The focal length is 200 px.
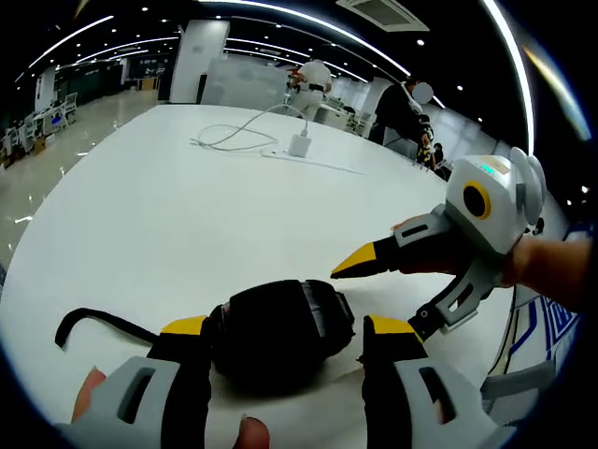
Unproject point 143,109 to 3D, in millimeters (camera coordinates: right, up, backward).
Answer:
(-2609, 2048, -2215)

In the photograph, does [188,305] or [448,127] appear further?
[448,127]

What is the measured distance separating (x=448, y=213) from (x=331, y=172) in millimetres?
344

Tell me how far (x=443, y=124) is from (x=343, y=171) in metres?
6.191

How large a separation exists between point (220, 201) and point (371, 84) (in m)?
6.981

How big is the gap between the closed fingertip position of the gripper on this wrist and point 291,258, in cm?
11.0

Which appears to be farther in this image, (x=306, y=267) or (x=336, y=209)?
(x=336, y=209)

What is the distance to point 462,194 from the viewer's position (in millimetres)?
102

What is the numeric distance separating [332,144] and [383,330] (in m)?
0.700

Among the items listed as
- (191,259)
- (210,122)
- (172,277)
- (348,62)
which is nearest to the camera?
(172,277)

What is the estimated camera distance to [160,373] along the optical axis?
4.7 cm

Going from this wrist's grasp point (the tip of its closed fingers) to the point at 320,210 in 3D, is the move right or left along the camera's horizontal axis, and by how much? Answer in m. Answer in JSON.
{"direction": "right", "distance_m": 0.040}

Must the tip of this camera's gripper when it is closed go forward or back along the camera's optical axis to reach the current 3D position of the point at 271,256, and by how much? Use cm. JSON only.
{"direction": "forward", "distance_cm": 10.1}

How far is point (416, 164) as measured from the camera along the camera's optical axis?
1186 mm

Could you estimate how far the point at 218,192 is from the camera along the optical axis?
275 millimetres

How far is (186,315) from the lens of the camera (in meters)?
0.139

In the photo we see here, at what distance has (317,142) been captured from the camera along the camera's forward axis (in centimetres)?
63.3

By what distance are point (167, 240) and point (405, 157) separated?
4.924 feet

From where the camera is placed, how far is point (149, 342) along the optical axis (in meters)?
0.106

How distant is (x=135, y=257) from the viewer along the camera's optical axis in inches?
6.12

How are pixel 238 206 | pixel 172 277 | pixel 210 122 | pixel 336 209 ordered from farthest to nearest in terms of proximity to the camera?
1. pixel 210 122
2. pixel 336 209
3. pixel 238 206
4. pixel 172 277

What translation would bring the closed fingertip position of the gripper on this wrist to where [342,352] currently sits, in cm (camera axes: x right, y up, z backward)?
(4.1, -5.6, -3.8)

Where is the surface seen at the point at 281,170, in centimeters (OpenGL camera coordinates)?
(-2.5, 11.5, -38.4)

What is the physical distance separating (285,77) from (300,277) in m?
1.106

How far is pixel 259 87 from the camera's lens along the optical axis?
2.798ft

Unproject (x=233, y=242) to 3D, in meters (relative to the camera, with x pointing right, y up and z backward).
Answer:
(-0.068, -0.016, -0.215)

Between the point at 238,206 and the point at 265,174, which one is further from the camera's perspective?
the point at 265,174
